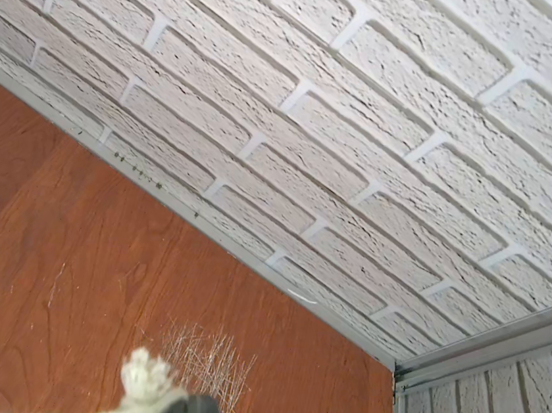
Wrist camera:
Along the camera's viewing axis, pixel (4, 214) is 473mm out.
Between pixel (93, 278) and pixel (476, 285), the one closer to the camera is pixel (93, 278).
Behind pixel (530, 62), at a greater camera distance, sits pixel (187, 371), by 79mm.
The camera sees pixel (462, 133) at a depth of 510mm.
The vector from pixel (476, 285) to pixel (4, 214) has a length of 605mm.
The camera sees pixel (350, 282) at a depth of 697mm.
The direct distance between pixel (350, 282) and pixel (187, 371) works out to 281mm.
